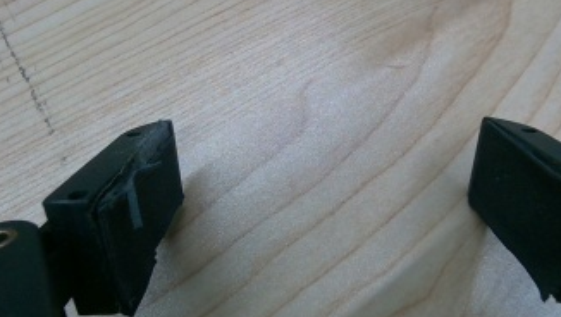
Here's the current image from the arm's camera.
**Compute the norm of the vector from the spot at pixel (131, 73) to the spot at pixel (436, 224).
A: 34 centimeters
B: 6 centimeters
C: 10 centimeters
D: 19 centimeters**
C: 10 centimeters

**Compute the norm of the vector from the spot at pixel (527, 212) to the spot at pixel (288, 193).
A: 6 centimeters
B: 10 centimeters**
A: 6 centimeters

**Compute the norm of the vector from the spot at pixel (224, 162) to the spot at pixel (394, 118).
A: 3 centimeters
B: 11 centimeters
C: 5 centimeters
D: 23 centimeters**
C: 5 centimeters

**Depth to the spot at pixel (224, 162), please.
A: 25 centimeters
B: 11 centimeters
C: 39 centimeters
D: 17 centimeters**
B: 11 centimeters

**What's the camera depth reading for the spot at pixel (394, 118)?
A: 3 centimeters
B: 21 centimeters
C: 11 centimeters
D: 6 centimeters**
C: 11 centimeters

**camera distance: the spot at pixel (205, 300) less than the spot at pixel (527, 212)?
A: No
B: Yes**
A: No

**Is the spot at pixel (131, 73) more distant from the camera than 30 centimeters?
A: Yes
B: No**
B: No

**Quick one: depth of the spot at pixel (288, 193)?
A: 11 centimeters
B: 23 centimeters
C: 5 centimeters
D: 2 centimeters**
A: 11 centimeters

